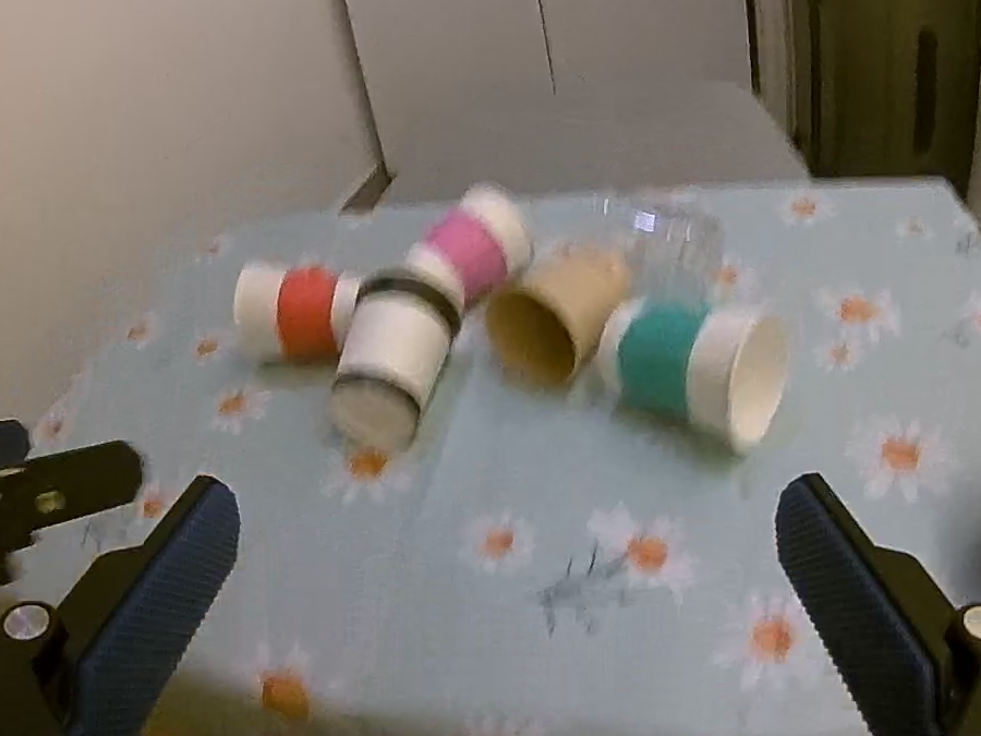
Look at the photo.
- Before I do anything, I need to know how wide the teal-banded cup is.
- roughly 2.4 in
